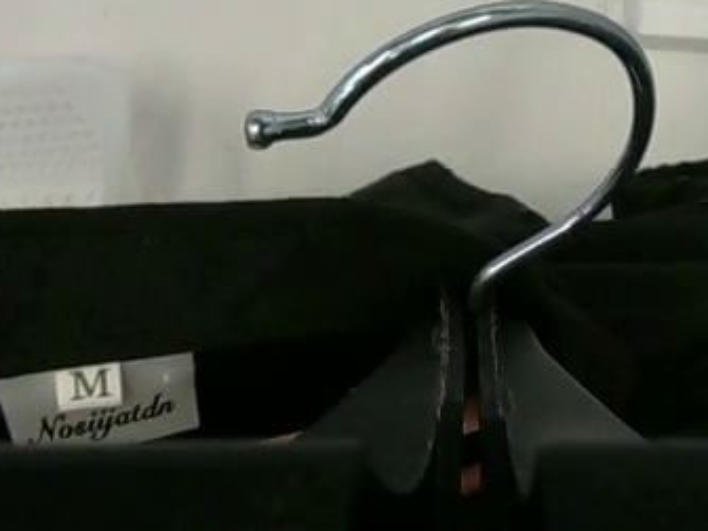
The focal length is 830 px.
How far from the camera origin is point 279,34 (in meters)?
0.632

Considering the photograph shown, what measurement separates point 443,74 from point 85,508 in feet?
1.913

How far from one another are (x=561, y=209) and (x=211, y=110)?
267 mm

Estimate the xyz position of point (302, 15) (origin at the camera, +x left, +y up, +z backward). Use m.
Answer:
(0.039, 0.192, -0.634)

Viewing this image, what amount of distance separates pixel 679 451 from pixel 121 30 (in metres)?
0.684

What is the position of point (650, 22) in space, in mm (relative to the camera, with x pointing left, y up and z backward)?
(-210, 173, -554)

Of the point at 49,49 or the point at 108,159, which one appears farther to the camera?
the point at 49,49

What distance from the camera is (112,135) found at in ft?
1.798

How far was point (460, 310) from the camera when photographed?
127mm

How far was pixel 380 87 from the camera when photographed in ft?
1.971

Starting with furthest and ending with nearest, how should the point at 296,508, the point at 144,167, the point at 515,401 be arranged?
the point at 144,167 > the point at 515,401 > the point at 296,508

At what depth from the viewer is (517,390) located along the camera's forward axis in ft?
0.307

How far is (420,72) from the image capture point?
598 millimetres

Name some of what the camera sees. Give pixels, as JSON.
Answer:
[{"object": "small white label", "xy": [97, 399]}, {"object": "black shirt", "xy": [116, 279]}]

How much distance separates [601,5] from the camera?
585 mm

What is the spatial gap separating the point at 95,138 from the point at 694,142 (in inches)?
16.07

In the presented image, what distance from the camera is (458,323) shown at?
120 mm

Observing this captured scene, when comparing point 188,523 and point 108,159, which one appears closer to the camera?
point 188,523
